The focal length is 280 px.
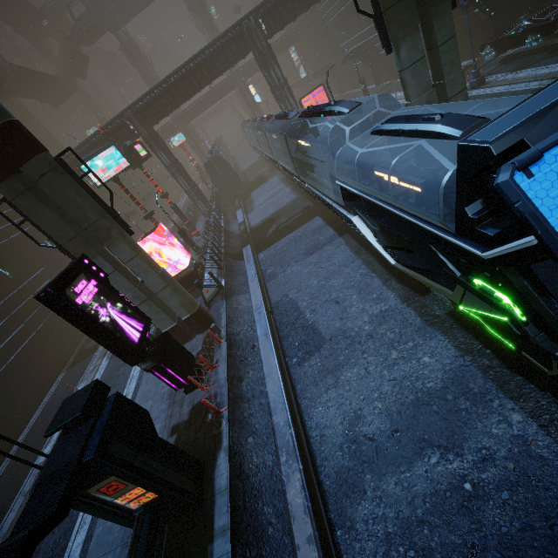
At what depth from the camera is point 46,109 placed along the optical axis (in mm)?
77438

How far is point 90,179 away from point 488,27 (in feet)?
96.6

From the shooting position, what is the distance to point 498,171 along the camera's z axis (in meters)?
3.30

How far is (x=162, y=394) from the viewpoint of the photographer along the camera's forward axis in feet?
38.7

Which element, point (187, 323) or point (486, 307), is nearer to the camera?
point (486, 307)

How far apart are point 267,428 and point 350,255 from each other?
8584mm

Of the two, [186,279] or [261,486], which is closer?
[261,486]

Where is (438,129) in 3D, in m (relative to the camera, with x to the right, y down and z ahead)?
(3.03, -2.85, 5.31)

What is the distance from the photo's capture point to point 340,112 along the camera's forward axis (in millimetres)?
8891

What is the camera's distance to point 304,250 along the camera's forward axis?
1662 cm

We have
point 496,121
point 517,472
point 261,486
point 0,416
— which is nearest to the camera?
point 496,121

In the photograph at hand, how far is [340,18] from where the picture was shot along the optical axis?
35.5 meters

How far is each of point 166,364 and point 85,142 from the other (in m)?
27.2

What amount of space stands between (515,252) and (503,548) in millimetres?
5376

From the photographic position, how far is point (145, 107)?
2577cm

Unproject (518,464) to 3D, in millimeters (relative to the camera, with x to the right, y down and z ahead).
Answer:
(4798, 3715, 5594)

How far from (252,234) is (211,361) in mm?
13885

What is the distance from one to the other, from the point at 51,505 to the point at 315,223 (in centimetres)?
1689

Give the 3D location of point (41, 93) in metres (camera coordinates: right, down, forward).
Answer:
(-40.69, -31.73, 47.78)

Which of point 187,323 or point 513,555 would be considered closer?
point 513,555

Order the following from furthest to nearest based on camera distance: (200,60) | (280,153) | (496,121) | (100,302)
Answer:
(200,60) > (280,153) > (100,302) > (496,121)

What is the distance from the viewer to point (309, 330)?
37.8 feet

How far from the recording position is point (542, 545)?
475 cm
